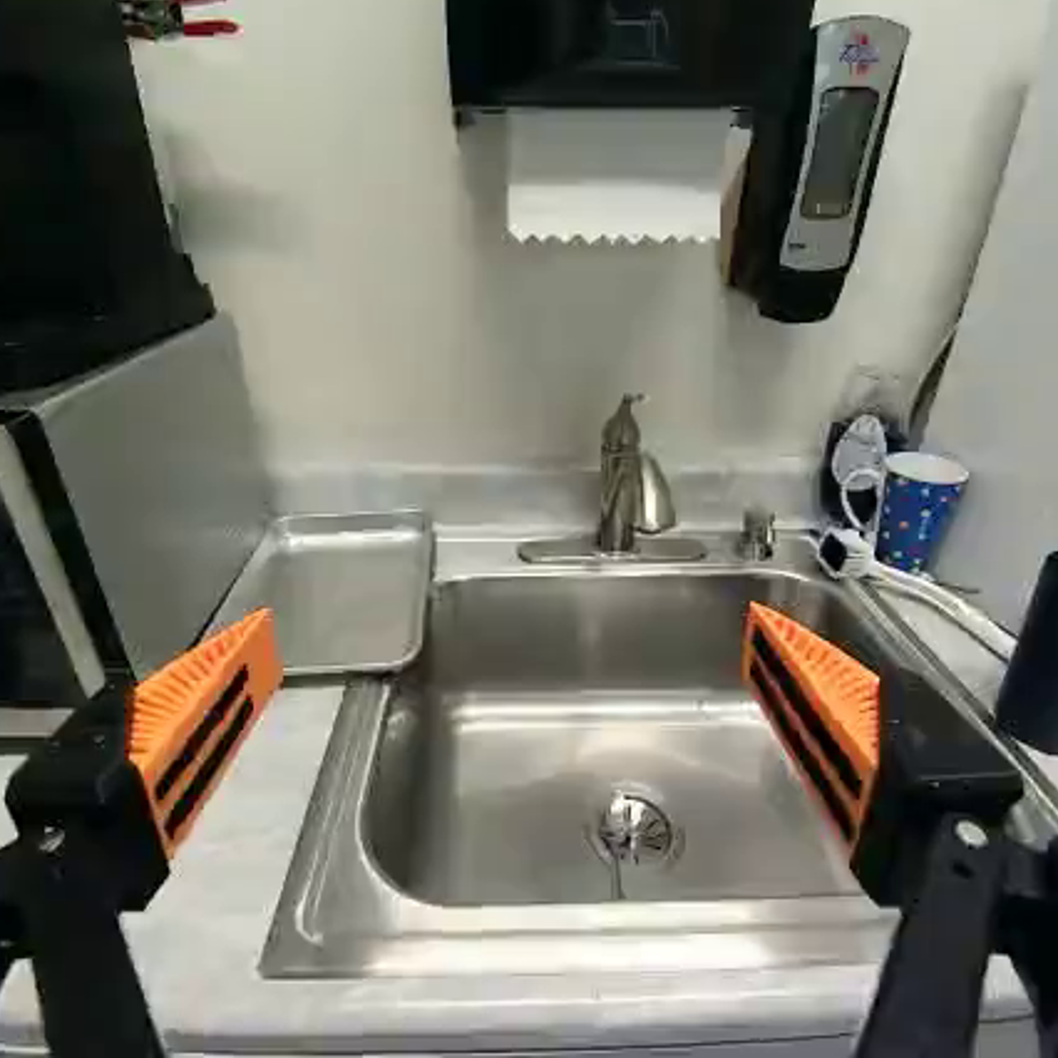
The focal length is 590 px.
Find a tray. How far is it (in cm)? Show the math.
Position in the image: (341, 597)
Endpoints: (228, 600), (429, 590)
Span in pixels = √((429 − 228)² + (600 − 590)²) = 201 px
True span ≈ 23.5 cm
Distance = focal length × true span ÷ span in pixels = 590 × 23.5 ÷ 201 = 69.0 cm
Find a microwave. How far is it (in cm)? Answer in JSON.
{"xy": [152, 505], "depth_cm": 55.0}
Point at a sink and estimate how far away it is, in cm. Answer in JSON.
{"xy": [408, 952], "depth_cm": 39.3}
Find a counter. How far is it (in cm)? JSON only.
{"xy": [237, 957], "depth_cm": 39.1}
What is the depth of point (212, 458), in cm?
67.5
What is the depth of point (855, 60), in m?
0.573
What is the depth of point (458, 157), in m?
0.695
